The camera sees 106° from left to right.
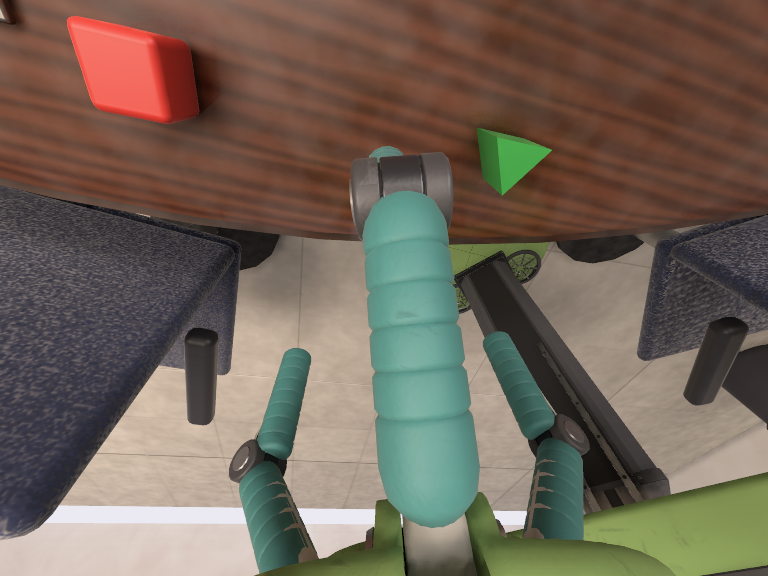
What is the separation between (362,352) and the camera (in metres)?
1.519

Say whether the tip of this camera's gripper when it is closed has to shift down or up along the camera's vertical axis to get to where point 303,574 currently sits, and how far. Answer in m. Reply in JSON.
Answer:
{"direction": "down", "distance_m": 0.026}

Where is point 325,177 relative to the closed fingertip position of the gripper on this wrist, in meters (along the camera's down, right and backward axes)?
(-0.112, -0.060, -0.146)

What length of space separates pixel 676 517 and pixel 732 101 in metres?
0.377

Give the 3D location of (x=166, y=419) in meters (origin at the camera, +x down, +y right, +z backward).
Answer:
(0.812, -1.343, -1.793)

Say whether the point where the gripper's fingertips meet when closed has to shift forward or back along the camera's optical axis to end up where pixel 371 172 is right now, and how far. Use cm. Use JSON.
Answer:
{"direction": "back", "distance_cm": 8.6}

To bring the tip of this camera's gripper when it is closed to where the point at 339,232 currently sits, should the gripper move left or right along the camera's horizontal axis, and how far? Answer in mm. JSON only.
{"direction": "left", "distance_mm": 53}

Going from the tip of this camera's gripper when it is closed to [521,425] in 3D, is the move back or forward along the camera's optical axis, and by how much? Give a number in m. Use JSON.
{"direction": "back", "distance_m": 0.019}

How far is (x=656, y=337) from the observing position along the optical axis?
2.636 feet

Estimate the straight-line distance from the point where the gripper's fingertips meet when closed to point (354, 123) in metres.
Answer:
0.194

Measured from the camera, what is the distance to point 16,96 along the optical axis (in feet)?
0.752

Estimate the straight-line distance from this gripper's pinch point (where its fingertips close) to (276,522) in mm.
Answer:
85

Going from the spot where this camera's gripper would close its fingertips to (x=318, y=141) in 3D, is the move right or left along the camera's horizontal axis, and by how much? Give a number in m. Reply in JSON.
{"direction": "left", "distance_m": 0.063}

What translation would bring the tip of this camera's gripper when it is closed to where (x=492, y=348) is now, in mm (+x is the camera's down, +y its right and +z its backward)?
(22, 47, -7)

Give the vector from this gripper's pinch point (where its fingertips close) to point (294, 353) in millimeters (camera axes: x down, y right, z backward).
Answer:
(25, -48, -9)

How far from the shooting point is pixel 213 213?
0.296m

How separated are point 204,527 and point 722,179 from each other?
415.8 cm

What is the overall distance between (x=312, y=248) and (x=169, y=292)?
0.738 metres

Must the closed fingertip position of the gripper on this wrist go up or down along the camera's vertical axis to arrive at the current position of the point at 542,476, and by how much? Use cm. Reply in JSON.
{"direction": "down", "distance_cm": 5.2}

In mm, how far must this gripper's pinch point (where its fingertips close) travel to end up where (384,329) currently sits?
91
